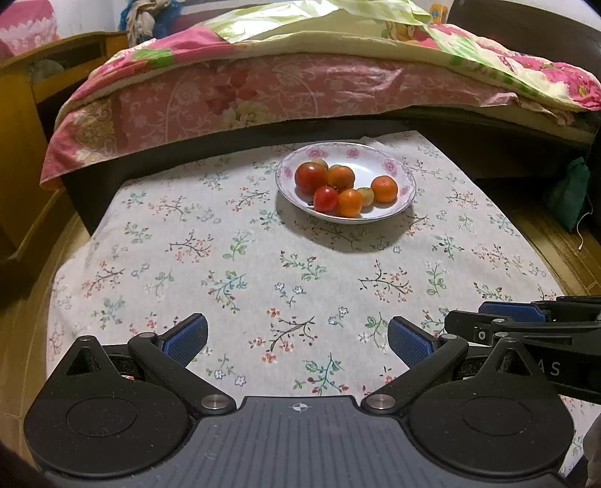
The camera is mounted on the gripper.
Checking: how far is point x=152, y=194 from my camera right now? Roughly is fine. Close to 37 cm.
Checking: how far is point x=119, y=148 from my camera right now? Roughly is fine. Close to 36 cm.
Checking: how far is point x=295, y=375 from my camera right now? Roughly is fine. Close to 21 cm.
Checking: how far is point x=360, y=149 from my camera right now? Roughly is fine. Close to 40 cm.
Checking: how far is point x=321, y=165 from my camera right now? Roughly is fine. Close to 36 cm.
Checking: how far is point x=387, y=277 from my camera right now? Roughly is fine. Close to 28 cm.
